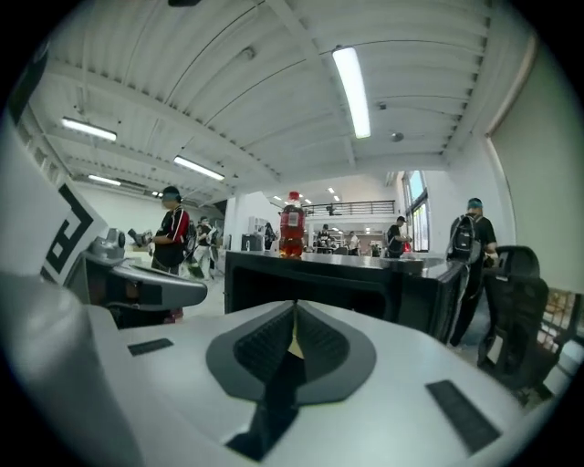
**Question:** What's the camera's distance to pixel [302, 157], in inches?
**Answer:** 100.9 in

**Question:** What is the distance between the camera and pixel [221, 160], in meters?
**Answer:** 2.617 m

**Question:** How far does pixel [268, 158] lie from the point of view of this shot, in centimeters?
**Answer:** 262.7 cm

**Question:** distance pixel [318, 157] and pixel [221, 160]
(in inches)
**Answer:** 81.9 in

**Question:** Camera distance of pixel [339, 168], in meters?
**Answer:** 2.627 m

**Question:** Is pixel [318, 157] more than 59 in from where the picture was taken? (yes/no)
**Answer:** yes

